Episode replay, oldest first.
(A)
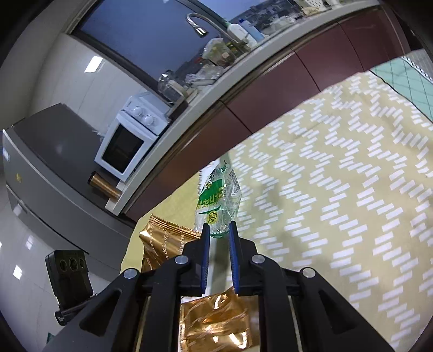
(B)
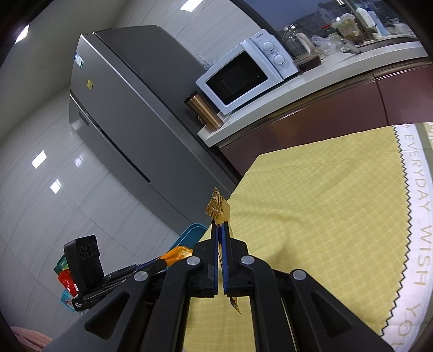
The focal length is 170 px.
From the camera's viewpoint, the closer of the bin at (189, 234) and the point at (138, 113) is the bin at (189, 234).
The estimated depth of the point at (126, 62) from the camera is 53.4 cm.
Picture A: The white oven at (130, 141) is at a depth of 75.2 cm.
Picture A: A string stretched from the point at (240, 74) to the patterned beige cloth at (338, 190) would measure 50.1 cm.
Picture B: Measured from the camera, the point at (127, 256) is 118.1 cm away.
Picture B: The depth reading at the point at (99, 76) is 53.0 cm.
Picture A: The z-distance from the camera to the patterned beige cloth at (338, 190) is 11.7 cm.
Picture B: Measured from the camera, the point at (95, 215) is 108.4 cm away.
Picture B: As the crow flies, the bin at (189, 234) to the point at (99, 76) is 87.0 cm.
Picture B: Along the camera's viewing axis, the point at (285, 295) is 6.3 cm out.
